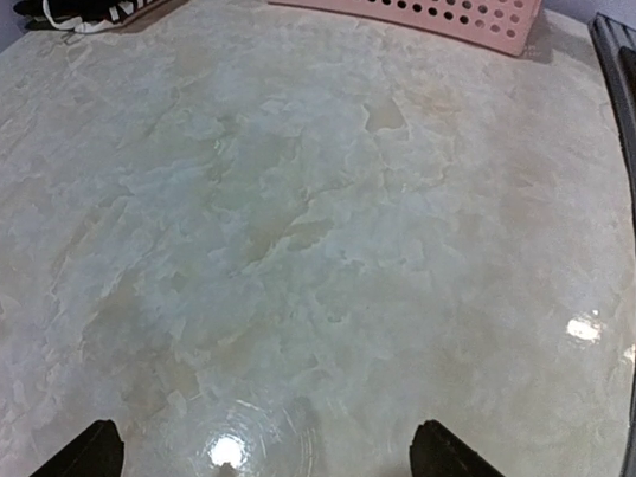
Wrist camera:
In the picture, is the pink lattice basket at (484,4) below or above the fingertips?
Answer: above
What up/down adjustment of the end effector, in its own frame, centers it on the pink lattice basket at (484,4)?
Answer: 157mm up
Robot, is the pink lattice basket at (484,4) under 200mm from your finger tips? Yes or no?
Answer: no
